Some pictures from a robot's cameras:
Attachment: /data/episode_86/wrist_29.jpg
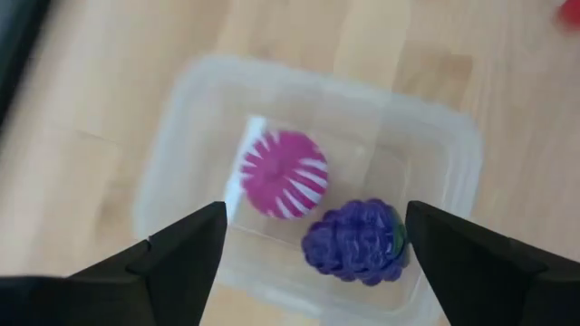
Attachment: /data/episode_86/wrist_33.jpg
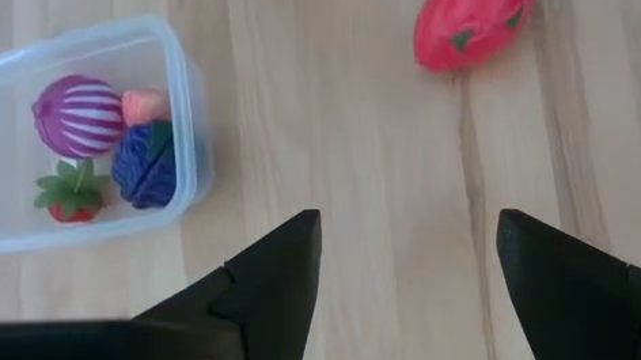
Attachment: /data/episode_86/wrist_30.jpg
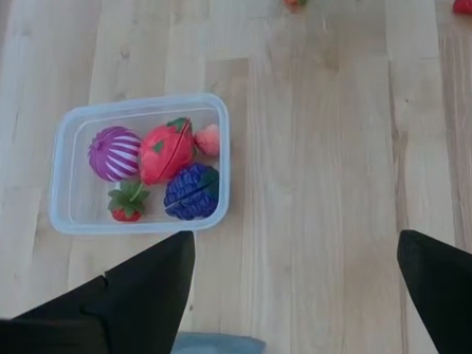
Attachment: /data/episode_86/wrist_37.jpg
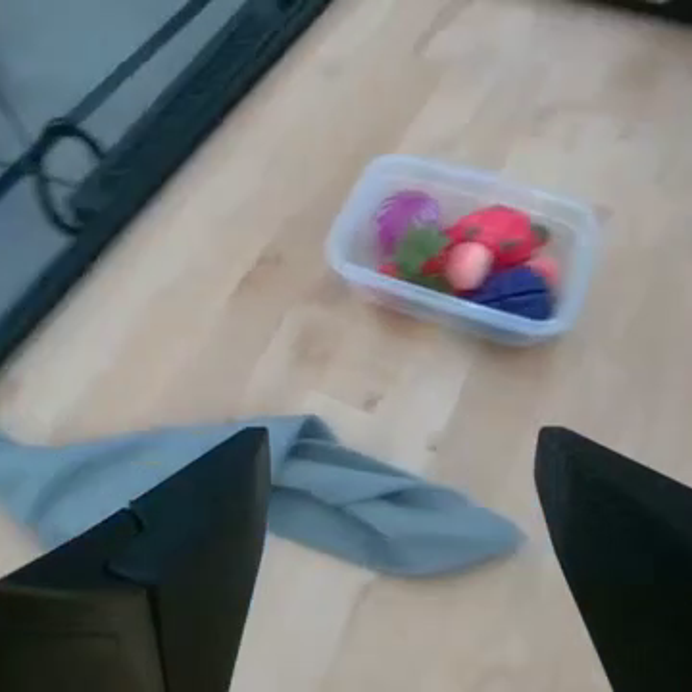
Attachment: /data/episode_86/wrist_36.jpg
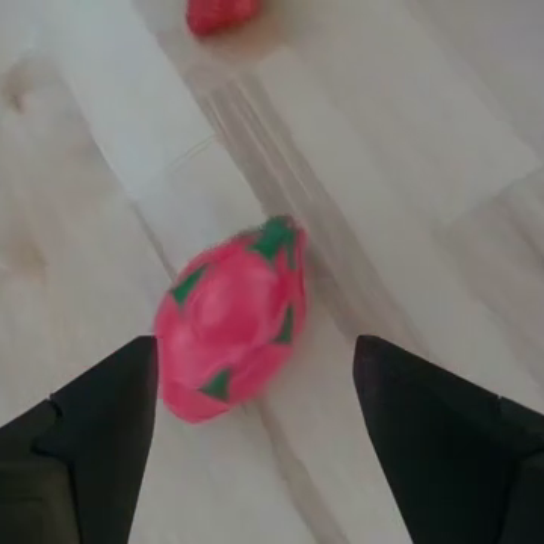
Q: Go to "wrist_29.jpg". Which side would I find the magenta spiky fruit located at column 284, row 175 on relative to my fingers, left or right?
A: left
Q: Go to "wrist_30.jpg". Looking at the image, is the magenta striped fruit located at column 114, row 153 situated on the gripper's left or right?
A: left
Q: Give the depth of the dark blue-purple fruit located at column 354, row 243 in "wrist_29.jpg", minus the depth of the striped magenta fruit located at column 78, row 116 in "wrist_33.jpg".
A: -11.3 centimeters
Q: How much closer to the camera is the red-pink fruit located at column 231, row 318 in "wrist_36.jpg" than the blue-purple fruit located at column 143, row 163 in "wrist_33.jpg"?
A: 9.7 centimeters
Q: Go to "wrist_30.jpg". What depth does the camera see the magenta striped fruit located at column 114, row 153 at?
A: 32.5 centimeters
